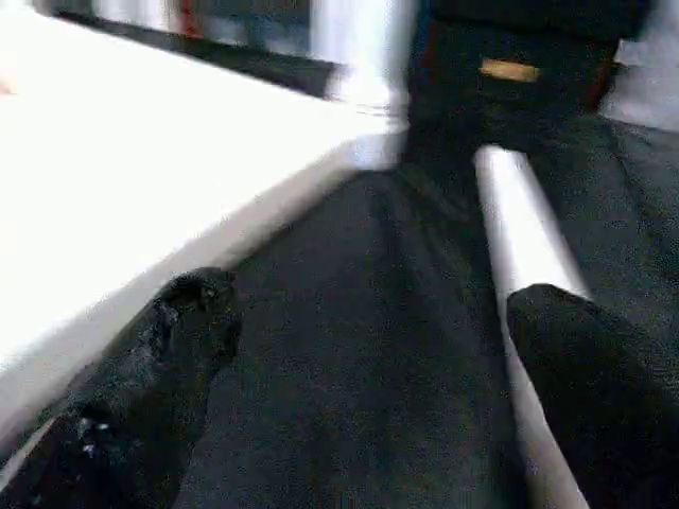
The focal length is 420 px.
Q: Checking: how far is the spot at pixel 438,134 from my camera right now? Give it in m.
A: Around 0.440 m
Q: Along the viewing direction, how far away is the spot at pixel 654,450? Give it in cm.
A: Around 5.8 cm
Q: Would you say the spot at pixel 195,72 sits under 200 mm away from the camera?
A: No
